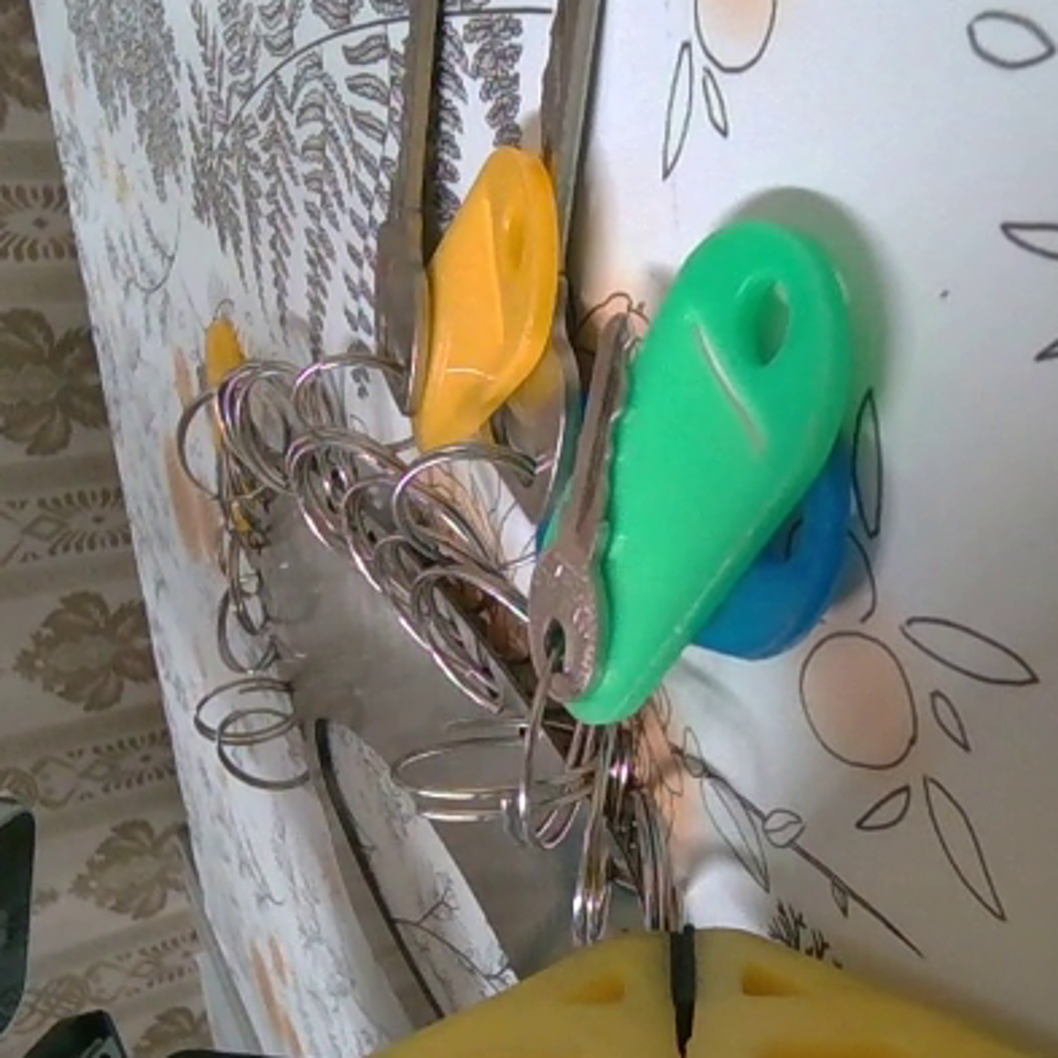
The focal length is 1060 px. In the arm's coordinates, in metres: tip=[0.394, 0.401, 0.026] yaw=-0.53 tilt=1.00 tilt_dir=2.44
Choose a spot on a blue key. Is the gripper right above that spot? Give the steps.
Blue key: pixel (798, 596)
Spot straight below the gripper: (765, 946)
Offset right in the picture ≈ 0.007 m
Offset up in the picture ≈ 0.037 m
Picture right, in the arm's axes = (cos(yaw), sin(yaw)) = (cos(-0.53), sin(-0.53)) = (0.863, -0.506)
Picture up, in the arm's axes = (-sin(yaw), cos(yaw)) = (0.506, 0.863)
Move = offset right · picture right + offset up · picture up = 0.007 · (0.863, -0.506) + 0.037 · (0.506, 0.863) = (0.025, 0.028) m
Target = tip + move = (0.394, 0.401) + (0.025, 0.028) = (0.419, 0.429) m
Distance to move = √(0.025² + 0.028²) = 0.038 m
Lined up (within 0.02 m)? 0.038 ≥ 0.02, so no
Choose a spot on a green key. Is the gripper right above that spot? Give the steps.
Green key: pixel (701, 453)
Spot straight below the gripper: (765, 946)
Offset right in the picture ≈ 0.001 m
Offset up in the picture ≈ 0.047 m
Picture right, in the arm's axes = (cos(yaw), sin(yaw)) = (cos(-0.53), sin(-0.53)) = (0.863, -0.506)
Picture up, in the arm's axes = (-sin(yaw), cos(yaw)) = (0.506, 0.863)
Move = offset right · picture right + offset up · picture up = 0.001 · (0.863, -0.506) + 0.047 · (0.506, 0.863) = (0.025, 0.040) m
Target = tip + move = (0.394, 0.401) + (0.025, 0.040) = (0.419, 0.441) m
Distance to move = √(0.025² + 0.040²) = 0.047 m
Lined up (within 0.02 m)? 0.047 ≥ 0.02, so no
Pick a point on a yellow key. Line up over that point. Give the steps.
Yellow key: pixel (485, 286)
Spot straight below the gripper: (765, 946)
Offset right in the picture ≈ -0.036 m
Offset up in the picture ≈ 0.059 m
Picture right, in the arm's axes = (cos(yaw), sin(yaw)) = (cos(-0.53), sin(-0.53)) = (0.863, -0.506)
Picture up, in the arm's axes = (-sin(yaw), cos(yaw)) = (0.506, 0.863)
Move = offset right · picture right + offset up · picture up = -0.036 · (0.863, -0.506) + 0.059 · (0.506, 0.863) = (-0.001, 0.069) m
Target = tip + move = (0.394, 0.401) + (-0.001, 0.069) = (0.393, 0.470) m
Distance to move = √((-0.001)² + 0.069²) = 0.069 m
Lined up to begin with (within 0.02 m)? 0.069 ≥ 0.02, so no
